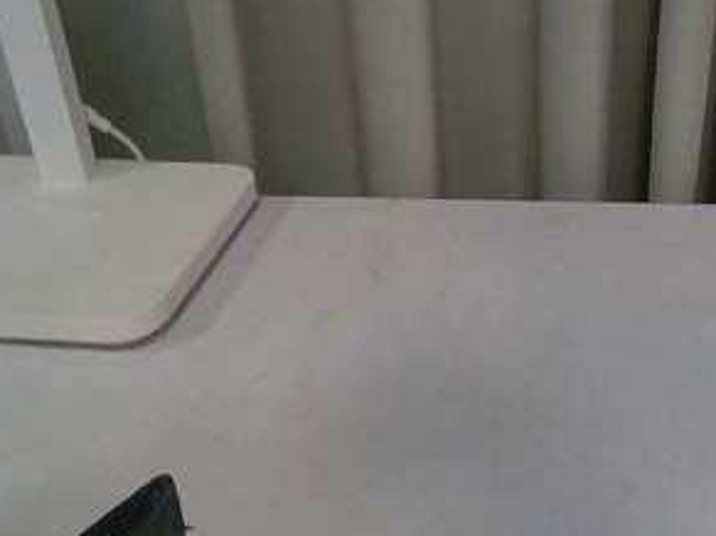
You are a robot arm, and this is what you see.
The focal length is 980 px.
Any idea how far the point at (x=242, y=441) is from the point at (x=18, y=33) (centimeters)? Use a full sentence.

The estimated distance from the point at (x=18, y=33) to the point at (x=242, y=441) is 25.0 cm.

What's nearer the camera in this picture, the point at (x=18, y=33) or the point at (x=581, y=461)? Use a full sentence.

Of the point at (x=18, y=33) and the point at (x=581, y=461), the lower depth value goes to the point at (x=581, y=461).

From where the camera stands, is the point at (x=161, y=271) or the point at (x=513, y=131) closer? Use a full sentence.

Of the point at (x=513, y=131) and the point at (x=161, y=271), the one nearer the lens is the point at (x=161, y=271).

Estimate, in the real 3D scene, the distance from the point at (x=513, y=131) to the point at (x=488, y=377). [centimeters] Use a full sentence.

As the crow flies, the point at (x=513, y=131) to the point at (x=488, y=377) is 21.5 cm.

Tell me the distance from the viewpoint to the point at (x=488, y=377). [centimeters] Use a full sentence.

The camera's distance to the point at (x=488, y=377) comes out to 39.4 cm.

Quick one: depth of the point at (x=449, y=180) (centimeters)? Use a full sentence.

In this image, the depth of the point at (x=449, y=180) is roughly 58.8 cm.

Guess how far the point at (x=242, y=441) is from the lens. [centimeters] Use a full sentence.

The estimated depth of the point at (x=242, y=441) from the camera is 37.5 cm.

